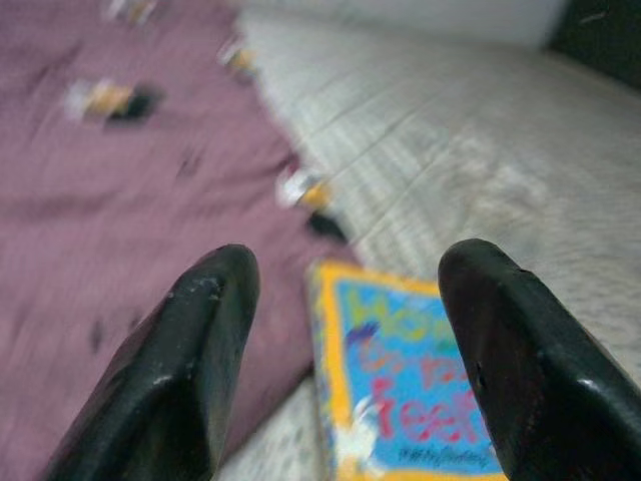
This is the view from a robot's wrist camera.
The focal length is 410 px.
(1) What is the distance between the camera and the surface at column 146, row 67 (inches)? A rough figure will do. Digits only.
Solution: 26
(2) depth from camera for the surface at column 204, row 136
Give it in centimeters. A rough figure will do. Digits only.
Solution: 52
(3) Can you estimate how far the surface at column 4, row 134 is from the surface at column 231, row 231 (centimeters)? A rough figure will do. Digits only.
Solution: 30
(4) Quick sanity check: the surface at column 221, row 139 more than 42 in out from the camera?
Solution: no
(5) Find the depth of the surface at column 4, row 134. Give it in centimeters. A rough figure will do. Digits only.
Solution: 46
